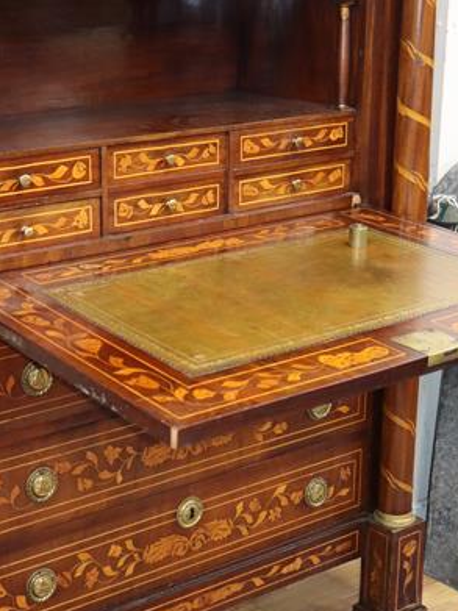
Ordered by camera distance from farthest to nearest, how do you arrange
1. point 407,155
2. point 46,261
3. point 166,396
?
point 407,155, point 46,261, point 166,396

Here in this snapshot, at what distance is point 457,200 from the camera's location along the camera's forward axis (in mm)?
2970

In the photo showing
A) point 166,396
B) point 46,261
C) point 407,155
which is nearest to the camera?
point 166,396

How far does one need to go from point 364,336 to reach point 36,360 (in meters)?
0.48

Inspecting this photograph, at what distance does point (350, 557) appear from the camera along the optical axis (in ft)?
9.05

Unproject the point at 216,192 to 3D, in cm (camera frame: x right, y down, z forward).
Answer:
(-2, -21, 235)

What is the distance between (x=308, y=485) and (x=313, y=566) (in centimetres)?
19

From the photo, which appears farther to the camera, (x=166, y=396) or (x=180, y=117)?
(x=180, y=117)

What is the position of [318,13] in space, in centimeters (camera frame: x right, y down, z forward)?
(18, -60, 256)

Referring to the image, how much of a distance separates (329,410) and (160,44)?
85cm

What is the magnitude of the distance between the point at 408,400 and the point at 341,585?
61 cm

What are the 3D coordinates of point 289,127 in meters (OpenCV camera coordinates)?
(0.12, -0.35, 2.43)

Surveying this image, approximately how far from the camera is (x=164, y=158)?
88.7 inches

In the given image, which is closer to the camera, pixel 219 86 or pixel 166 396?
pixel 166 396

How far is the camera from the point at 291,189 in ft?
8.10

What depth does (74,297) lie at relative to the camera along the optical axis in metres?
1.99

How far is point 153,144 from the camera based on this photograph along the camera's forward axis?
2.23 metres

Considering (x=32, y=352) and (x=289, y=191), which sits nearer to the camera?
(x=32, y=352)

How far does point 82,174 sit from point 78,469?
1.75 feet

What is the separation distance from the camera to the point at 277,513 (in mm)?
2574

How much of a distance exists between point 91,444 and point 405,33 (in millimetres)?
1007

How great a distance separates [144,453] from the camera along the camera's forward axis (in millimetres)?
2340

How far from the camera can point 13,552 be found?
221 centimetres
